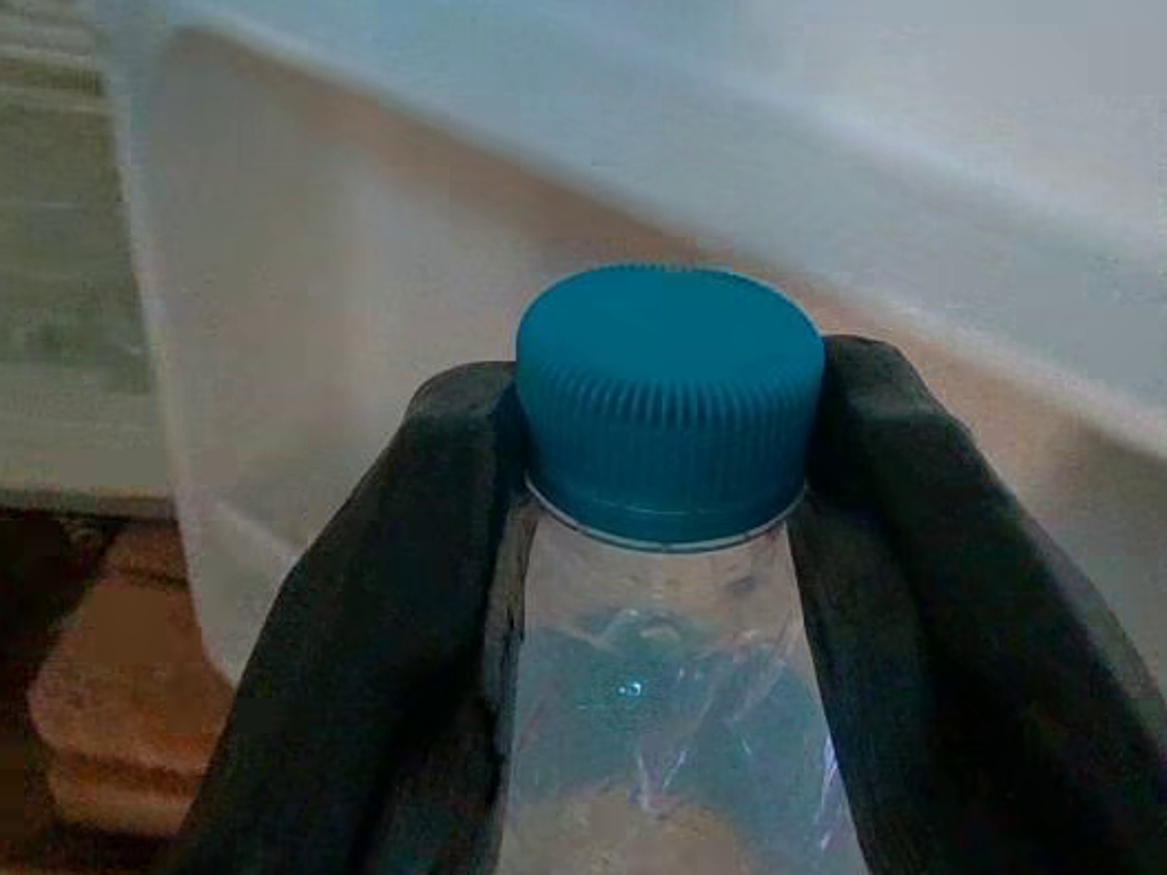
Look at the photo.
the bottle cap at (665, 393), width 2.7 cm
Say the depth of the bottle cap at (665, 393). 7.6 cm
